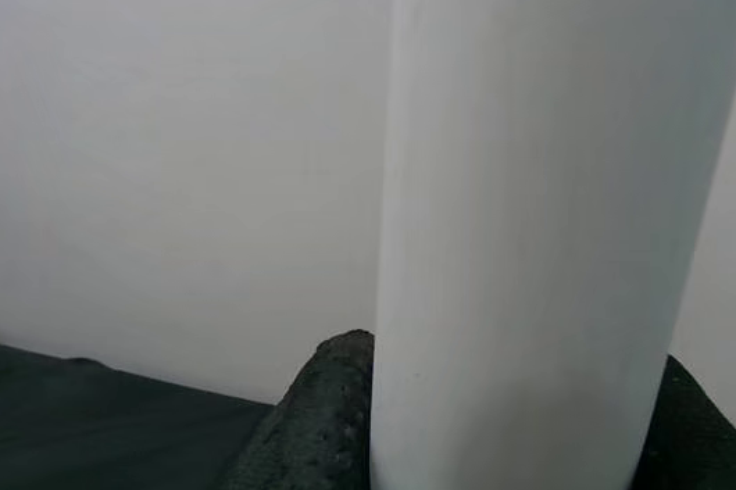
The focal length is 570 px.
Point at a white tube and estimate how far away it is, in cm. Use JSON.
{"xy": [561, 90], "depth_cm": 5.3}
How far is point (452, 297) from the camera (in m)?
0.06
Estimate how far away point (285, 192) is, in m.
0.50
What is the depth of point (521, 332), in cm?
5.5
